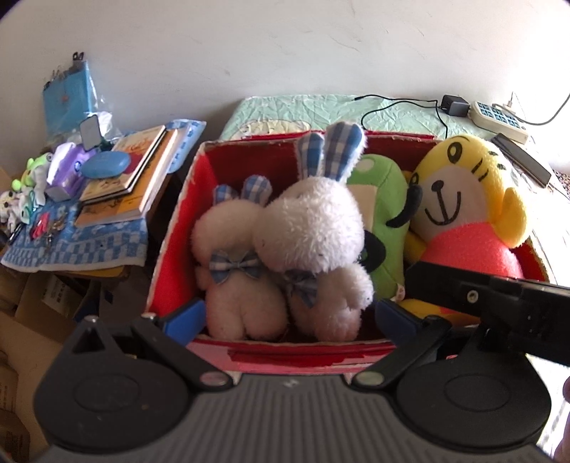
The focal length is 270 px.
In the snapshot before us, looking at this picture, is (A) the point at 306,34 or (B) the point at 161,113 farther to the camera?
(B) the point at 161,113

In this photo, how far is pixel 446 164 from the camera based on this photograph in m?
0.186

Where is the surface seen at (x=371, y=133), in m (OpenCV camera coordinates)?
(0.074, -0.099, 0.233)

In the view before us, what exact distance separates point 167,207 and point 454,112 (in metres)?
0.655

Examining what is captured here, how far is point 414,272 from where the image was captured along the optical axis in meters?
0.106

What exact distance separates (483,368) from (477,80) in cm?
71.8

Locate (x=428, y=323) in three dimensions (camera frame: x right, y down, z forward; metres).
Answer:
(0.052, 0.034, 0.090)

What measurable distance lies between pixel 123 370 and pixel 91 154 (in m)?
0.682

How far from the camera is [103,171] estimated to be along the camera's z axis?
399mm

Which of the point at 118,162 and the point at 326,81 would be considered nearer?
the point at 118,162

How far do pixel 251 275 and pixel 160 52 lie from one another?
616mm

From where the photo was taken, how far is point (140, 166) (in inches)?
17.01

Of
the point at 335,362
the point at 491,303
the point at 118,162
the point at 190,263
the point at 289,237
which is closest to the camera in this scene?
the point at 491,303

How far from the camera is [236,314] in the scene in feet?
0.633

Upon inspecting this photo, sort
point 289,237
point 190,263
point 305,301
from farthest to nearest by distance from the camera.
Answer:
point 190,263 → point 305,301 → point 289,237

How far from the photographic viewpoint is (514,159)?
1.273 ft

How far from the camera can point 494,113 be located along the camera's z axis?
450mm

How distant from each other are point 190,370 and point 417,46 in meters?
0.666

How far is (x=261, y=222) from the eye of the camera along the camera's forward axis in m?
0.164

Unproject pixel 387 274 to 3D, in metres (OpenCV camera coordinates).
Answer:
(0.070, 0.028, 0.189)

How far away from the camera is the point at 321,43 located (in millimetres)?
463

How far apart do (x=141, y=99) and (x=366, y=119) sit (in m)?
0.584

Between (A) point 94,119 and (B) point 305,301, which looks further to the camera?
(A) point 94,119
